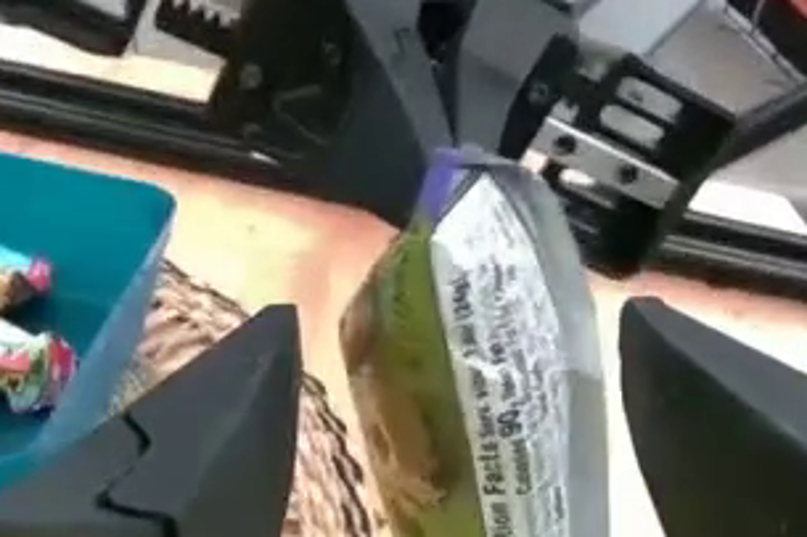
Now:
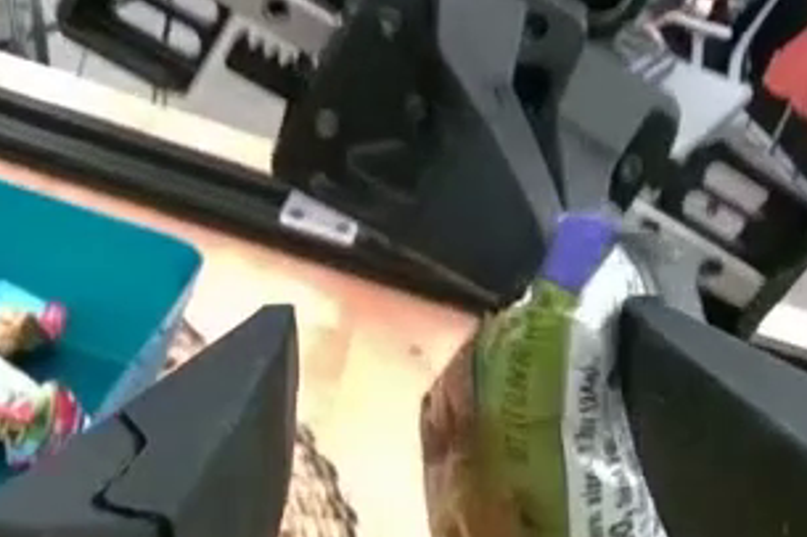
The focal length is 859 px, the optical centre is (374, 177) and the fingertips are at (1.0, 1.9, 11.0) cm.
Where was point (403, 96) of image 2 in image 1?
[319, 44]
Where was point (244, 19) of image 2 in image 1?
out of view
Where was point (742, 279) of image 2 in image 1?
[657, 182]
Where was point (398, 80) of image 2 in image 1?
[312, 29]
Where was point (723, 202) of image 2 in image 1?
[638, 113]
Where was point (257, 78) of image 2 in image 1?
[187, 36]
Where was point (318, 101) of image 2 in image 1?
[243, 55]
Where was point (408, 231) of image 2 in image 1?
[328, 171]
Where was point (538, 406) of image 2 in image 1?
[423, 319]
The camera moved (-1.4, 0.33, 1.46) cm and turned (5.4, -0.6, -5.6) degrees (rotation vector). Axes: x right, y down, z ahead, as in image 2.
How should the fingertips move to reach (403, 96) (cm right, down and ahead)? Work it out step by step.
Match in image 1: (319, 44)
Lens distortion: small
With the camera's turn undone = (319, 44) rotated by (-5.4, 0.6, 5.6) degrees = (338, 122)
Disparity in x = 338 - 403 = -65 px
Pixels from centre = 338 - 374 = -36 px
Depth = (focal length * move right - pixels from centre * move ahead) / disparity = (859 * (-1.4) - (-36) * 1.46) / (-65) = (-1202.6 - (-52.56)) / (-65) = -1150.04 / (-65) = 17.7 cm
Right of the camera = (x - centre x) * depth / focal length = (403 - 374) * 17.7 / 859 = 0.6 cm
Down from the camera = (y - centre y) * depth / focal length = (96 - 177) * 17.7 / 859 = -1.7 cm
Offset = (right, down, depth) - fingertips = (0.6, -1.7, 17.7) - (1.0, 1.9, 11.0) = (-0.4, -3.6, 6.7) cm
Would the fingertips close on that exact spot? no
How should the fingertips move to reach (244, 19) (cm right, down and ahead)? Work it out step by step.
Match in image 1: out of view, so can't triangulate
Depth ≈ 18.9 cm
Right of the camera = (x - centre x) * depth / focal length = (244 - 374) * 18.9 / 859 = -2.9 cm
Down from the camera = (y - centre y) * depth / focal length = (19 - 177) * 18.9 / 859 = -3.5 cm
Offset = (right, down, depth) - fingertips = (-2.9, -3.5, 18.9) - (1.0, 1.9, 11.0) = (-3.9, -5.4, 7.9) cm
Would the fingertips close on that exact spot? no
